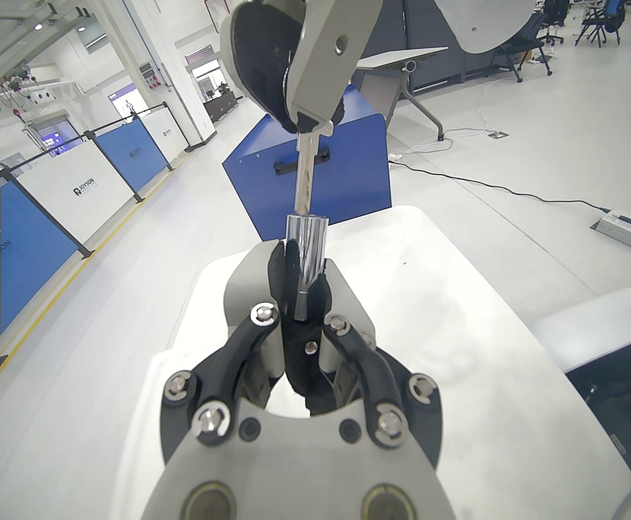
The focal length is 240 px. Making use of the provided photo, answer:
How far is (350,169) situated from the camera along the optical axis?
58.7 centimetres

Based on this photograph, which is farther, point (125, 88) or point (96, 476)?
point (125, 88)

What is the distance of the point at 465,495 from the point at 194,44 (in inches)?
297.53

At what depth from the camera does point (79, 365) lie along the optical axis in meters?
1.42

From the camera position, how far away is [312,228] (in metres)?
0.11

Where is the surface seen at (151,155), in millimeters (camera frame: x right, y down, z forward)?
(-2842, -2058, 4314)

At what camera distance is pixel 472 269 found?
1.314ft

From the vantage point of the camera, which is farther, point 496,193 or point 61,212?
point 61,212

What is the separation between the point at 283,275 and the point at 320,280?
0.02m

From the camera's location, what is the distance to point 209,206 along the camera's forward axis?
8.839 ft

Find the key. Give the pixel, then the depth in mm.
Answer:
(304, 171), 110 mm

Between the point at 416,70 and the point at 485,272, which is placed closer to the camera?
the point at 485,272

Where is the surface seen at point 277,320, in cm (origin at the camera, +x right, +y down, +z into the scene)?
(-0.9, 2.1, 8.7)

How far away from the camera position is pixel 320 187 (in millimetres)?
625

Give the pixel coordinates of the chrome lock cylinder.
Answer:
[304,246]

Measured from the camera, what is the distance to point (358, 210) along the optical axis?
0.66 m

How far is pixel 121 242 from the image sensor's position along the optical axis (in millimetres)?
2765

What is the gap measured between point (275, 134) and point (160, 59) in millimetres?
5720

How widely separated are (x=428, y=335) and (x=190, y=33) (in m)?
7.38
